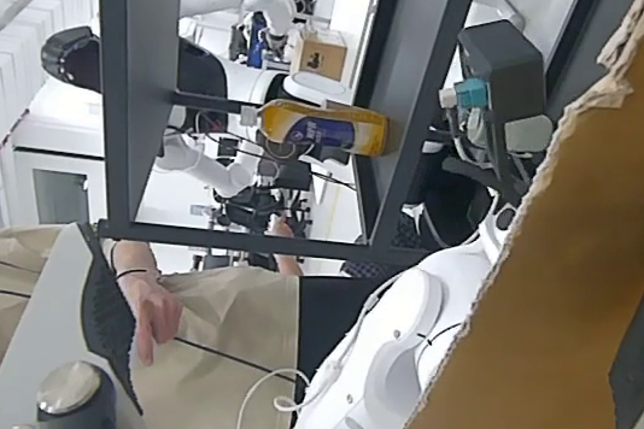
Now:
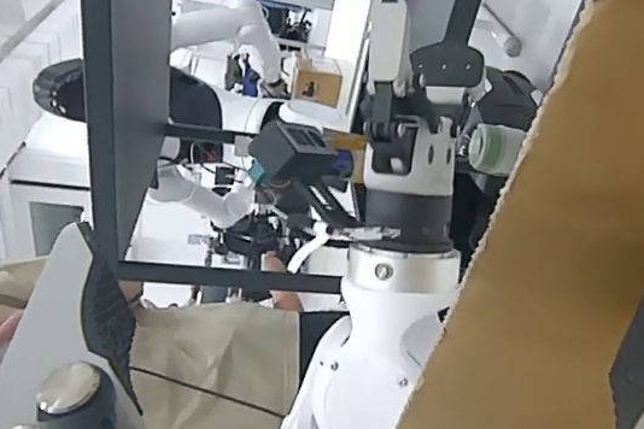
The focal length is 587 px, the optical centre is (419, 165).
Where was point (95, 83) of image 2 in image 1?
[110, 63]
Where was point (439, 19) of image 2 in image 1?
out of view
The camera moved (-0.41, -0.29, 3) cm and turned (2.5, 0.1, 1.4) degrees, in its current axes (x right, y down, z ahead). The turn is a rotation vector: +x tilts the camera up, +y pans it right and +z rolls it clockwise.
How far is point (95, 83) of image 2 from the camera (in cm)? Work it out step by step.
Match in image 1: (110, 63)
Lens distortion: too large to triangulate
Depth by eye ≈ 53.5 cm
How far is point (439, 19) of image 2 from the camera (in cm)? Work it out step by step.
Match in image 1: out of view, so can't triangulate
Depth by eye ≈ 59.9 cm
